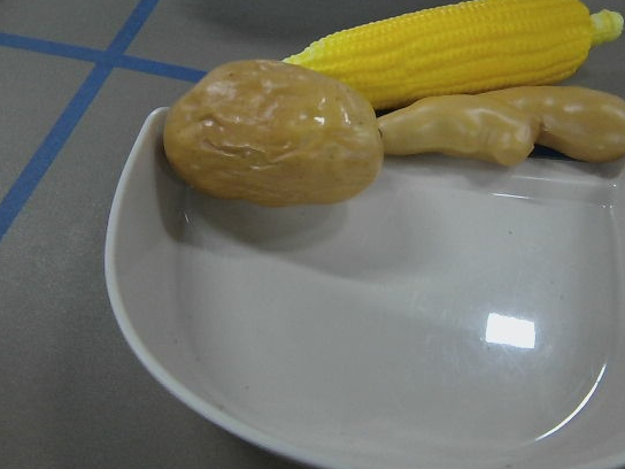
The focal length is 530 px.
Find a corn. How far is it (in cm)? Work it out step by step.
Position in the image: (530, 38)
Edges: (448, 6), (461, 92)
Apparent span = sqrt((461 - 448)^2 + (92 - 6)^2) = 87 px
Physical span: about 4.6 cm
Depth = focal length * physical span / apparent span = 530 * 4.6 / 87 = 28.0 cm
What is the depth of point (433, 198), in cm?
25.8
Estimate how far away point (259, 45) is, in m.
0.311
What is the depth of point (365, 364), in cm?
21.0
